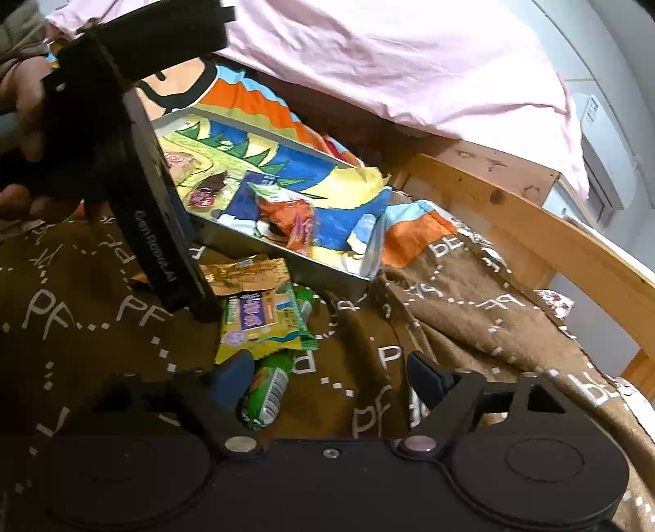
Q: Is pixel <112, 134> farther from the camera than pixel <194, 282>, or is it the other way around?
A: pixel <194, 282>
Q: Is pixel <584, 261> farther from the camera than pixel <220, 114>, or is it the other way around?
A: pixel <220, 114>
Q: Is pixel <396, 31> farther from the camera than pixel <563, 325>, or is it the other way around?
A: pixel <396, 31>
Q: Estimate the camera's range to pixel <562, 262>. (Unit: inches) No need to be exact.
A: roughly 10 in
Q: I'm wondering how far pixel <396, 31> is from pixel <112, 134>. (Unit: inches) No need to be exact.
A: roughly 25 in
